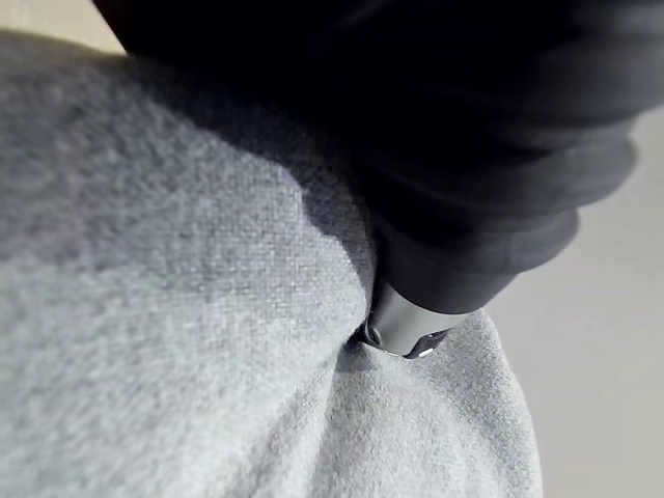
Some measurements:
Input: What's the z-distance of point 231,213 from the camera in centimetres?
Output: 6.4 cm.
Input: Which one is closer up, point 275,119 or point 65,153?
Output: Point 65,153.
Input: Please tell me the depth of point 444,476 as seen from the camera. Measure in centimetres.
Output: 9.1 cm.
Input: what depth is point 533,232 at
Measure in centimetres.
Output: 7.0 cm.
Input: Checking: how far is point 275,119 from point 405,411 in centimetres?
Output: 8.7 cm.
Input: Which is closer: point 437,304, point 405,411?
Output: Point 437,304.
Input: I need the actual distance from point 533,232 to point 231,213, not the on-screen one. Measure in centimetres.
Output: 6.5 cm.
